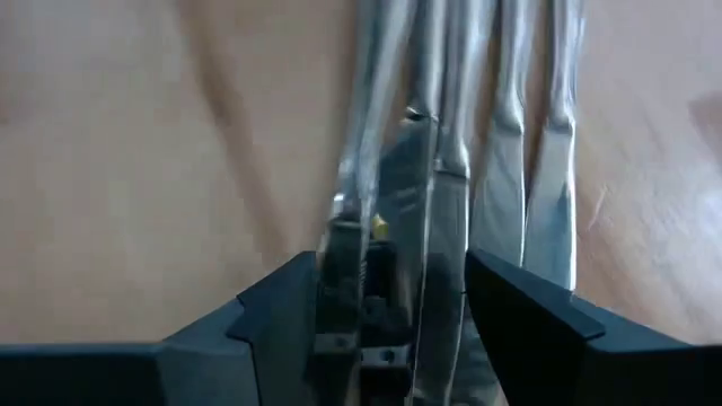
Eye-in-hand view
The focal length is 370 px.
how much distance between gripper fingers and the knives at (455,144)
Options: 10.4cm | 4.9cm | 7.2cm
4.9cm
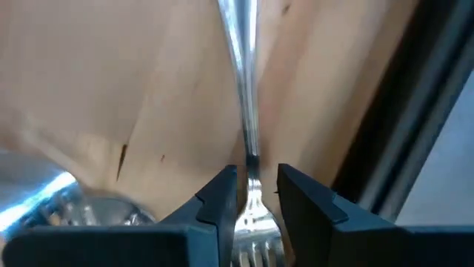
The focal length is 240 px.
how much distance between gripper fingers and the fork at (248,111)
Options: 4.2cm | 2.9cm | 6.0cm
2.9cm
